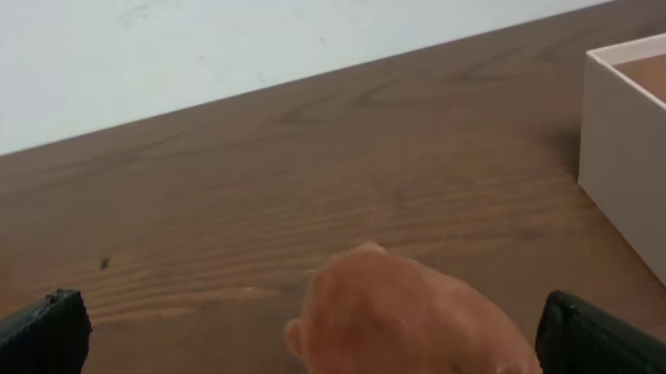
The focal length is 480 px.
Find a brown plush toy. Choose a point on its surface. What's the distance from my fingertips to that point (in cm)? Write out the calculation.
Where the fingertips would meet: pixel (301, 316), depth: about 9.5 cm
Brown plush toy: pixel (408, 345), depth: about 17.9 cm
Ahead = object depth - fingertip depth = 17.9 - 9.5 = 8.4 cm
Right of the fingertips: about 4.0 cm
Down from the fingertips: about 4.1 cm
Total distance = sqrt(ahead^2 + right^2 + down^2) = sqrt(8.4^2 + 4.0^2 + 4.1^2) = 10.2 cm
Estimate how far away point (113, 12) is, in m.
0.558
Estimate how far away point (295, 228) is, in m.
0.377
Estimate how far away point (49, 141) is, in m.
0.641
